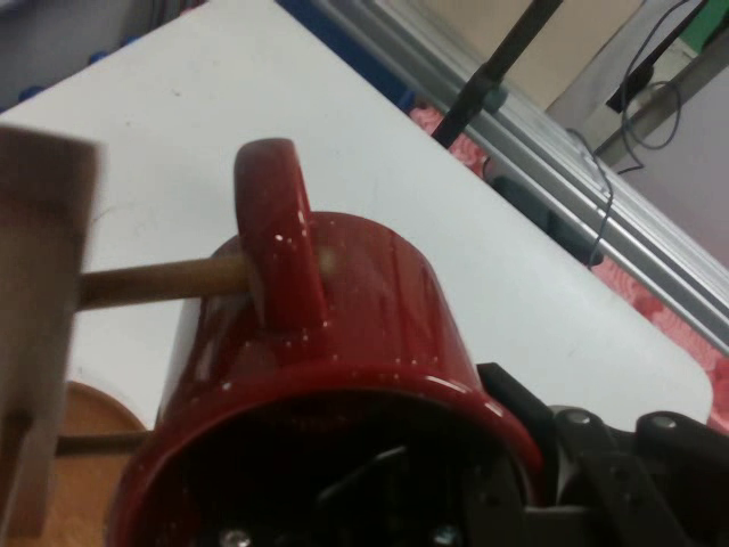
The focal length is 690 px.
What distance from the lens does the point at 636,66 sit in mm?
912

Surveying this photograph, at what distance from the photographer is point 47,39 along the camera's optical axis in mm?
808

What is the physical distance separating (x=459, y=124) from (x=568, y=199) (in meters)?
0.20

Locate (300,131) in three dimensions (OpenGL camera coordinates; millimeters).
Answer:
(-57, 123, -603)

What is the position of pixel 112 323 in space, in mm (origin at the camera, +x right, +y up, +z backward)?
(-165, -33, -452)

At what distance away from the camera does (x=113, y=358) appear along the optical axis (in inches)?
17.34

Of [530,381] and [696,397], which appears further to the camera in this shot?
[696,397]

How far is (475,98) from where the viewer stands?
68.6 centimetres

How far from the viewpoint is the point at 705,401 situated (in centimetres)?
64.7

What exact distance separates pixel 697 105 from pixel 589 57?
18.7cm

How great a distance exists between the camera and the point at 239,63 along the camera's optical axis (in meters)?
0.61

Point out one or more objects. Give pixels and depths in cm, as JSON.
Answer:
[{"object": "stand peg", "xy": [161, 282], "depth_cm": 13.9}]

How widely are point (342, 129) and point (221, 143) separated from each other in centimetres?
11.8

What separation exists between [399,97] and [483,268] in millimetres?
430

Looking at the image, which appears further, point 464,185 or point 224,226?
point 464,185

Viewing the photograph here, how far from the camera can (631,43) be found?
0.89m

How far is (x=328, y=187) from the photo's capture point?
1.921ft

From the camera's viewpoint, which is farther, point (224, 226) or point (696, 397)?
point (696, 397)
